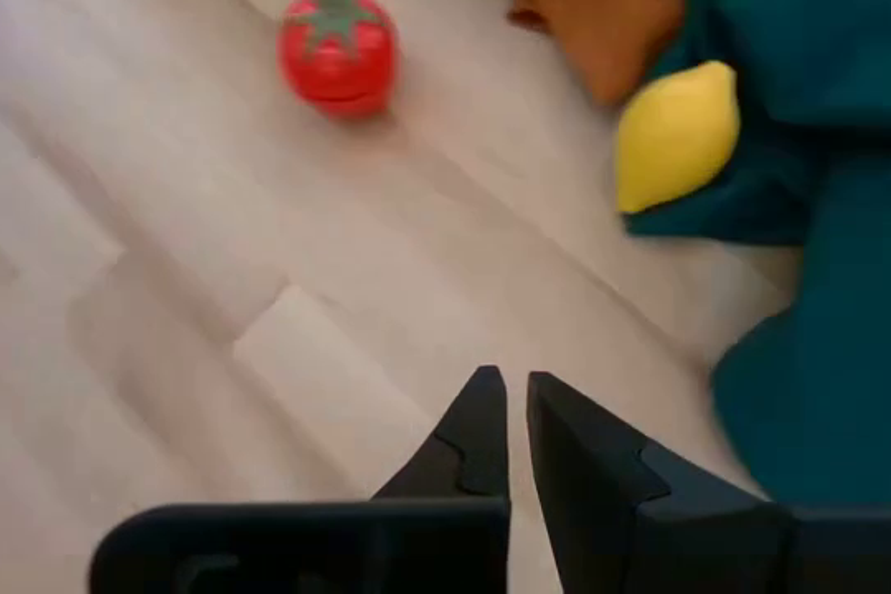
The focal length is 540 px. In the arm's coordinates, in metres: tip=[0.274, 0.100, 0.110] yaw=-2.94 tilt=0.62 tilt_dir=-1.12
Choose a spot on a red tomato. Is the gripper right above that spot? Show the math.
Red tomato: at (337, 50)
Where the gripper would land: (533, 414)
Gap right in the image ~ -0.074 m
Gap up in the image ~ 0.148 m
Image right, in the arm's axes = (cos(yaw), sin(yaw)) = (cos(-2.94), sin(-2.94)) = (-0.980, -0.200)
Image up, in the arm's axes = (-sin(yaw), cos(yaw)) = (0.200, -0.980)
Move = gap right * image right + gap up * image up = -0.074 * (-0.980, -0.200) + 0.148 * (0.200, -0.980) = (0.102, -0.130) m
New position = tip + move = (0.274, 0.100) + (0.102, -0.130) = (0.376, -0.030) m
Distance to move = sqrt(0.102**2 + (-0.130)**2) = 0.165 m
Lined up (within 0.02 m)? 0.165 >= 0.02, so no
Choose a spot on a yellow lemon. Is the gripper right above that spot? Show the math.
Yellow lemon: at (678, 129)
Where the gripper would land: (533, 414)
Gap right in the image ~ 0.060 m
Gap up in the image ~ 0.103 m
Image right, in the arm's axes = (cos(yaw), sin(yaw)) = (cos(-2.94), sin(-2.94)) = (-0.980, -0.200)
Image up, in the arm's axes = (-sin(yaw), cos(yaw)) = (0.200, -0.980)
Move = gap right * image right + gap up * image up = 0.060 * (-0.980, -0.200) + 0.103 * (0.200, -0.980) = (-0.038, -0.113) m
New position = tip + move = (0.274, 0.100) + (-0.038, -0.113) = (0.236, -0.013) m
Distance to move = sqrt((-0.038)**2 + (-0.113)**2) = 0.119 m
Lined up (within 0.02 m)? 0.119 >= 0.02, so no
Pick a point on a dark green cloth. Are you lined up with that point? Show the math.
Dark green cloth: at (850, 380)
Where the gripper would land: (533, 414)
Gap right in the image ~ 0.113 m
Gap up in the image ~ 0.011 m
Image right, in the arm's axes = (cos(yaw), sin(yaw)) = (cos(-2.94), sin(-2.94)) = (-0.980, -0.200)
Image up, in the arm's axes = (-sin(yaw), cos(yaw)) = (0.200, -0.980)
Move = gap right * image right + gap up * image up = 0.113 * (-0.980, -0.200) + 0.011 * (0.200, -0.980) = (-0.109, -0.033) m
New position = tip + move = (0.274, 0.100) + (-0.109, -0.033) = (0.165, 0.067) m
Distance to move = sqrt((-0.109)**2 + (-0.033)**2) = 0.114 m
Lined up (within 0.02 m)? 0.114 >= 0.02, so no
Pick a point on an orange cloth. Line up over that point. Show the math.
Orange cloth: at (612, 33)
Where the gripper would land: (533, 414)
Gap right in the image ~ 0.041 m
Gap up in the image ~ 0.160 m
Image right, in the arm's axes = (cos(yaw), sin(yaw)) = (cos(-2.94), sin(-2.94)) = (-0.980, -0.200)
Image up, in the arm's axes = (-sin(yaw), cos(yaw)) = (0.200, -0.980)
Move = gap right * image right + gap up * image up = 0.041 * (-0.980, -0.200) + 0.160 * (0.200, -0.980) = (-0.008, -0.165) m
New position = tip + move = (0.274, 0.100) + (-0.008, -0.165) = (0.266, -0.065) m
Distance to move = sqrt((-0.008)**2 + (-0.165)**2) = 0.165 m
Lined up to begin with (within 0.02 m)? 0.165 >= 0.02, so no
